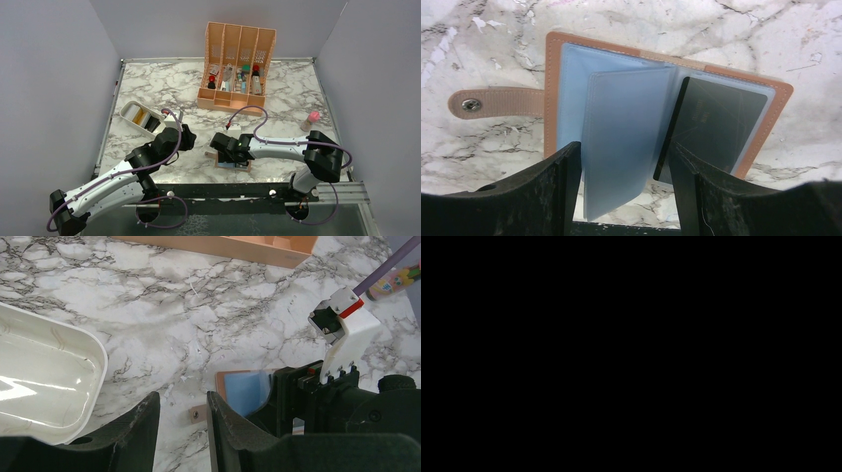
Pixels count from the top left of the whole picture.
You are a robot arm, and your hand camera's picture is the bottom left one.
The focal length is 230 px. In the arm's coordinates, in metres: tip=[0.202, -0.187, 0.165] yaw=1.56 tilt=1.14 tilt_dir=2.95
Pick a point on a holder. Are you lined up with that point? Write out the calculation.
Holder: at (242, 391)
Where the gripper would land, going straight down: (143, 408)
Offset right in the image ≈ 0.137 m
Offset up in the image ≈ 0.026 m
Image right, in the arm's axes = (cos(yaw), sin(yaw)) = (cos(1.56), sin(1.56)) = (0.011, 1.000)
Image up, in the arm's axes = (-sin(yaw), cos(yaw)) = (-1.000, 0.011)
Move = offset right × image right + offset up × image up = 0.137 × (0.011, 1.000) + 0.026 × (-1.000, 0.011) = (-0.024, 0.137) m
Goal = tip + move = (0.202, -0.187) + (-0.024, 0.137) = (0.178, -0.050) m
Distance to move = √((-0.024)² + 0.137²) = 0.139 m
Lined up (within 0.02 m)? 0.139 ≥ 0.02, so no
